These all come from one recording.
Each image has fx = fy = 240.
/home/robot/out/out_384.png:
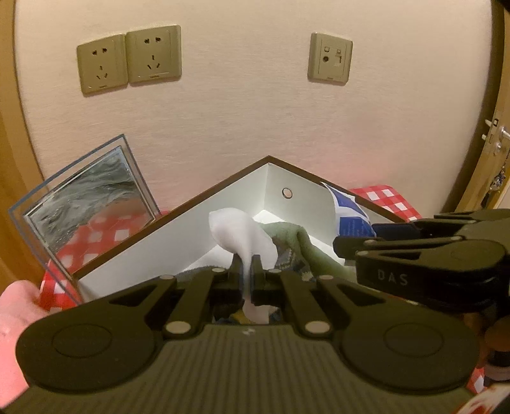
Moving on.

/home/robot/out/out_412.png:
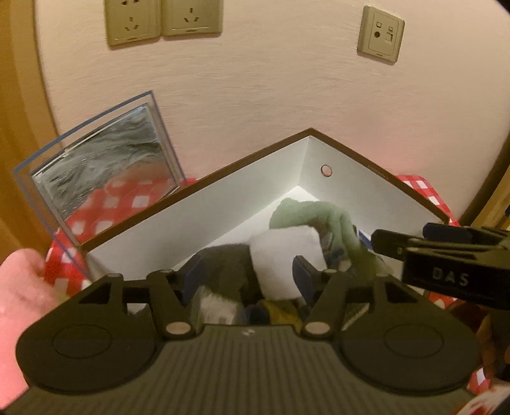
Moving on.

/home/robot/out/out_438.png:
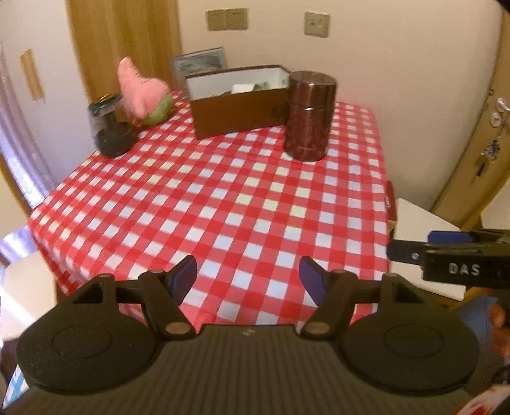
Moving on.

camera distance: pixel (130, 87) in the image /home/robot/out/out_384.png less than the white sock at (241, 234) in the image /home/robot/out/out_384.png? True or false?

false

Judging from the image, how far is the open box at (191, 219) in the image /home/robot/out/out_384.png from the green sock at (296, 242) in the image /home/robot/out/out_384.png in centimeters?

13.7 cm

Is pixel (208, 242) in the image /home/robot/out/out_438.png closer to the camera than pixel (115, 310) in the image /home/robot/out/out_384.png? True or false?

false

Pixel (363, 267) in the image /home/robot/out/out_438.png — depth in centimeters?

34.4 cm

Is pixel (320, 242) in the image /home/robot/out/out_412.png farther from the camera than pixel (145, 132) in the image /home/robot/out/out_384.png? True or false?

false

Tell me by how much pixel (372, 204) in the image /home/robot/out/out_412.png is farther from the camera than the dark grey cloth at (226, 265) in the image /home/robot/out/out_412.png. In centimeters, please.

7.6 cm

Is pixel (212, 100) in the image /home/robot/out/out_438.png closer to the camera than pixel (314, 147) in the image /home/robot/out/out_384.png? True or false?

false

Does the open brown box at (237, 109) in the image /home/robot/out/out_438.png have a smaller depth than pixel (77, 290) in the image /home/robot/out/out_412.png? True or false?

false

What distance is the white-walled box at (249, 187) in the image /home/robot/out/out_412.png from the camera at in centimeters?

30.6 cm

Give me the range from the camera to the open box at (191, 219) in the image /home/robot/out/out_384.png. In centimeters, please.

30.1 cm

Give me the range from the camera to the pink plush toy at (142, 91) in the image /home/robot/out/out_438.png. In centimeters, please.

59.9 cm

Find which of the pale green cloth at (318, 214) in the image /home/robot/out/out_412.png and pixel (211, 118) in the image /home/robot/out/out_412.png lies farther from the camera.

pixel (211, 118) in the image /home/robot/out/out_412.png

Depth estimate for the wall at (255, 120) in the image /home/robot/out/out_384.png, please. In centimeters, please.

39.4 cm

